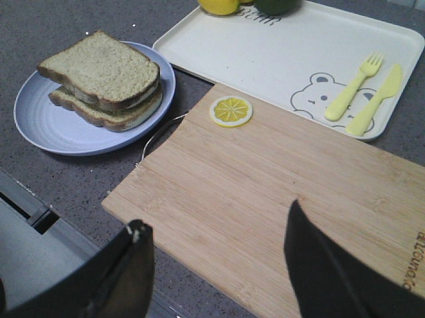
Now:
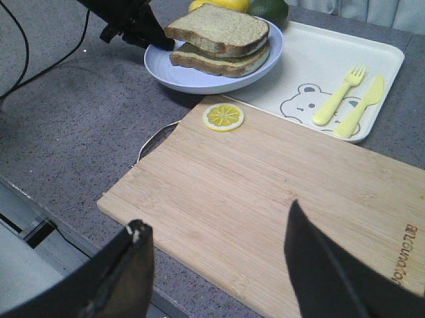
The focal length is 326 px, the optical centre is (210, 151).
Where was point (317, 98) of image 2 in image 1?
[330, 89]
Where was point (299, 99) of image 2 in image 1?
[311, 90]
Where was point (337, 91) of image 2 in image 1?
[352, 82]
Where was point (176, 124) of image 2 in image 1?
[182, 118]
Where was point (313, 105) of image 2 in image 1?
[326, 97]
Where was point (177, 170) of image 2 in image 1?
[183, 169]
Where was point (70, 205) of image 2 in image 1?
[74, 204]
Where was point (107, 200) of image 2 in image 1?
[112, 201]
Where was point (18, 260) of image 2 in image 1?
[30, 235]
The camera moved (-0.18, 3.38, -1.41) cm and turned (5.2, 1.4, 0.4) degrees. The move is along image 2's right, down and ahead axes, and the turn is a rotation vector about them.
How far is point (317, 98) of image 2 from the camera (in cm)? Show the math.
In image 1: (330, 89)
Lens distortion: small
With the camera's turn undone = (330, 89) rotated by (-5.2, -1.4, -0.4) degrees = (319, 119)
Disparity in y = 119 - 98 = 21 px
Pixels from centre = 119 - 151 = -32 px
Depth = (focal length · move down - pixels from centre · move ahead) / disparity = (326 · 3.38 - (-32) · (-1.41)) / 21 = (1101.88 - 45.12) / 21 = 1056.76 / 21 = 50.3 cm
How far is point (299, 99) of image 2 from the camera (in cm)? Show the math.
In image 1: (311, 90)
Lens distortion: small
With the camera's turn undone = (311, 90) rotated by (-5.2, -1.4, -0.4) degrees = (301, 120)
Disparity in y = 120 - 99 = 21 px
Pixels from centre = 120 - 151 = -31 px
Depth = (focal length · move down - pixels from centre · move ahead) / disparity = (326 · 3.38 - (-31) · (-1.41)) / 21 = (1101.88 - 43.71) / 21 = 1058.17 / 21 = 50.4 cm
